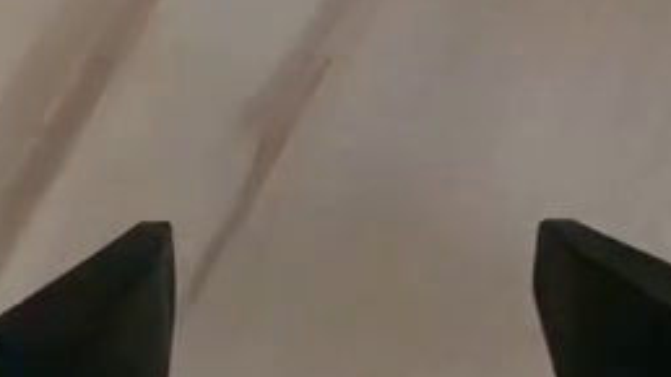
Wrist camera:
> what is distance of point (466, 321) to the camera
(in cm) Reply in plain English.
Point (466, 321) is at a depth of 21.1 centimeters.
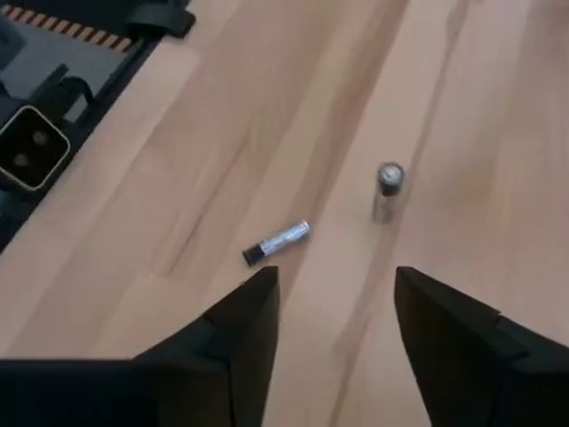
> what is distance of point (515, 209) to the camera
(in cm) Reply in plain English.
Point (515, 209) is at a depth of 22.9 centimeters.
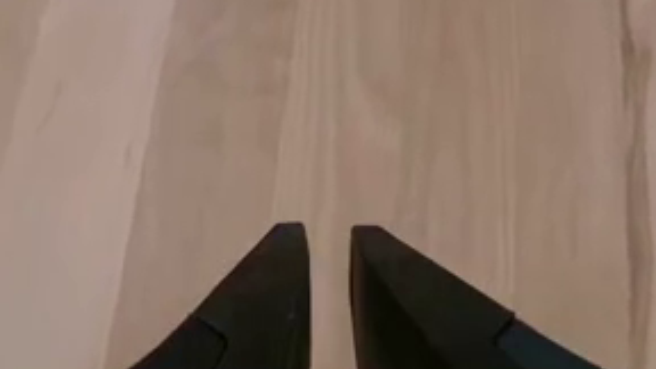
> what is distance of point (115, 99) to the camera
(in cm) Reply in plain English.
Point (115, 99) is at a depth of 26.0 centimeters.
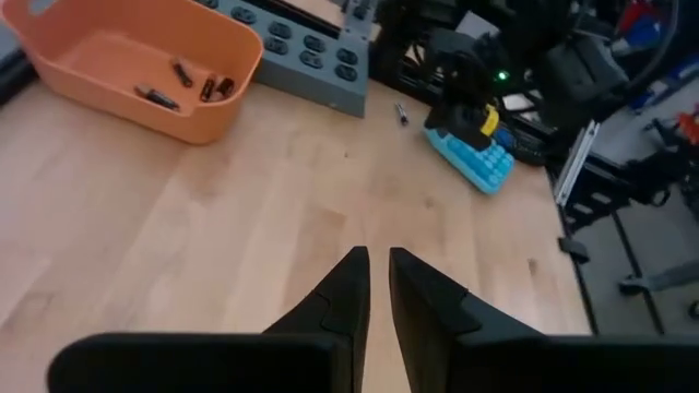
> what is distance of point (454, 174) to the camera
(in cm) Reply in plain English.
Point (454, 174) is at a depth of 54.5 centimeters.
